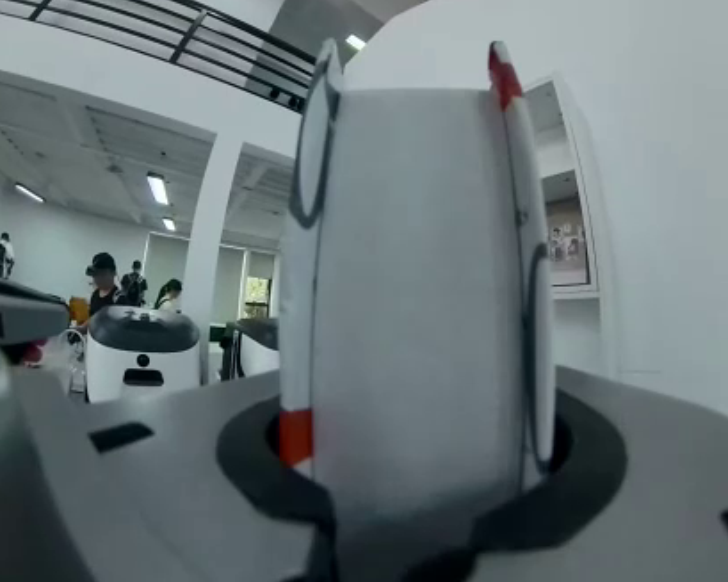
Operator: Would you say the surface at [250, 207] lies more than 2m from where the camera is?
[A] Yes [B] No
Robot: [A] Yes
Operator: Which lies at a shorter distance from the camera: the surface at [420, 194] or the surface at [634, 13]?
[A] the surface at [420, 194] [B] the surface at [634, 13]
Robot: [A] the surface at [420, 194]
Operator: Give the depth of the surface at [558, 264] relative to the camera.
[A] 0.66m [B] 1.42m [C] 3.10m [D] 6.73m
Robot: [A] 0.66m
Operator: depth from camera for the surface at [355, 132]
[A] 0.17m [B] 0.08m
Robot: [B] 0.08m
